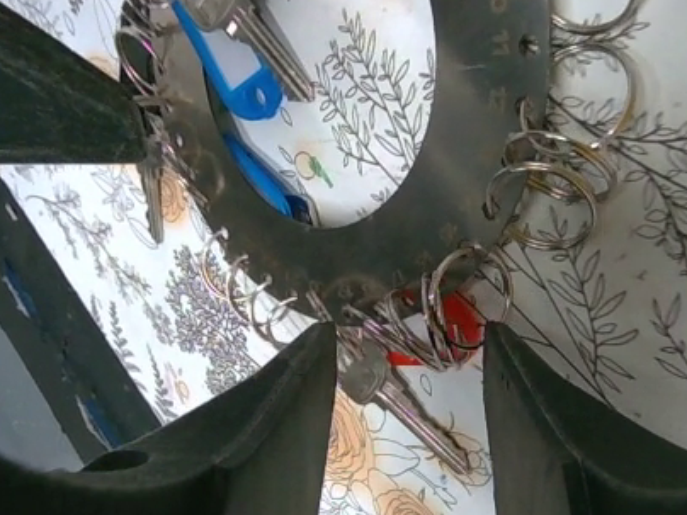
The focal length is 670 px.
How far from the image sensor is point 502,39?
132 mm

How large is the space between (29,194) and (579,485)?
0.339m

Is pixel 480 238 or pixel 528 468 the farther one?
pixel 480 238

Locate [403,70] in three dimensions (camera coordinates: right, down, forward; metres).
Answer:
(0.014, -0.044, 0.155)

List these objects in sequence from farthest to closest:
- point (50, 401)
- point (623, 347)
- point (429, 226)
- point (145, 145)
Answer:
point (50, 401) > point (429, 226) > point (623, 347) > point (145, 145)

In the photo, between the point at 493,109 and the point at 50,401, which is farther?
the point at 50,401

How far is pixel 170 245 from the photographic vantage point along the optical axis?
25.9cm

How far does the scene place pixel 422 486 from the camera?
19.6cm

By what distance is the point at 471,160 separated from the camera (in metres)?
0.145

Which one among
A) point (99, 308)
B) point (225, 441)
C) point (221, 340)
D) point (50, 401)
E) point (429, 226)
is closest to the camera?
point (225, 441)

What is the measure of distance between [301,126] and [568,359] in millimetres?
94

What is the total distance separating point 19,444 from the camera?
52.0 cm

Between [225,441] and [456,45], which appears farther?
[456,45]

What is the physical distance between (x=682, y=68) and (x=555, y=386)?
0.197 ft

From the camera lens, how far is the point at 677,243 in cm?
12.0

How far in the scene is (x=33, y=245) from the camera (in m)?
0.368

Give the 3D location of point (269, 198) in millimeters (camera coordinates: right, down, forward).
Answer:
(-21, -17, 198)

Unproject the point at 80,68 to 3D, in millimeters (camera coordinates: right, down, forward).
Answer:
(-39, -28, 103)

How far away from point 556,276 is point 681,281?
0.027 metres

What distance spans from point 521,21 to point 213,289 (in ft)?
0.507

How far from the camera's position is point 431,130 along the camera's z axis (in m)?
0.152

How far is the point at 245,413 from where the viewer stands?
0.306 feet

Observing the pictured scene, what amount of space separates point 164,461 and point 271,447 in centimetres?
1.5
